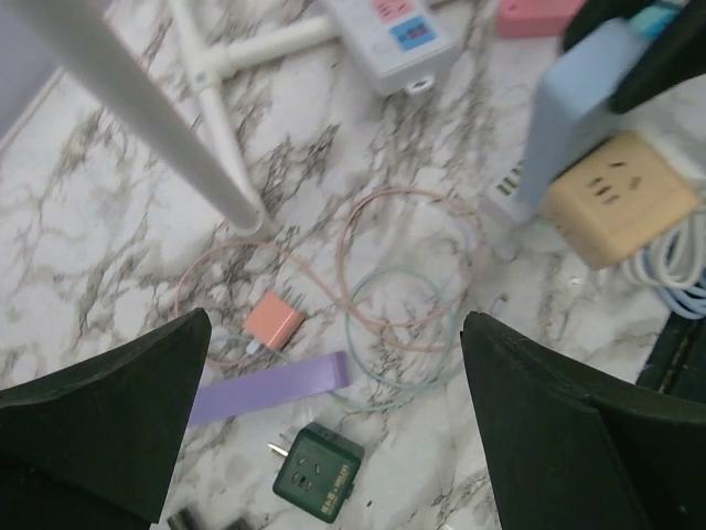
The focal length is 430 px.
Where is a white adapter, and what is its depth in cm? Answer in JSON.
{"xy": [398, 43], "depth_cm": 40.0}
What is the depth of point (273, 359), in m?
0.423
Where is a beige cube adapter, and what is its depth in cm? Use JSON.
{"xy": [621, 198], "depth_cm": 23.3}
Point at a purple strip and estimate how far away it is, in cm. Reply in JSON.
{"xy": [273, 387], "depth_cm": 36.7}
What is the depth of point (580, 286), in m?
0.412
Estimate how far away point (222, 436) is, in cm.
41.2
